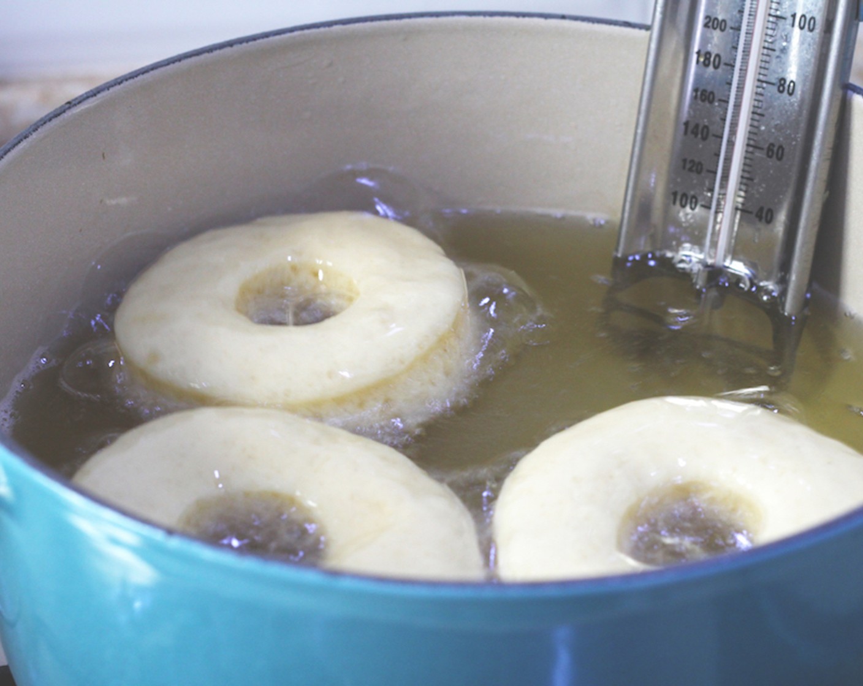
> How long is the doughnut hole near (257, 525) please?
3.1 cm
> At what distance from the camera does the pale raw doughnut near (302, 470) appear?
34.0 cm
> How long is the pale raw doughnut near (302, 470) please?
8.5 cm
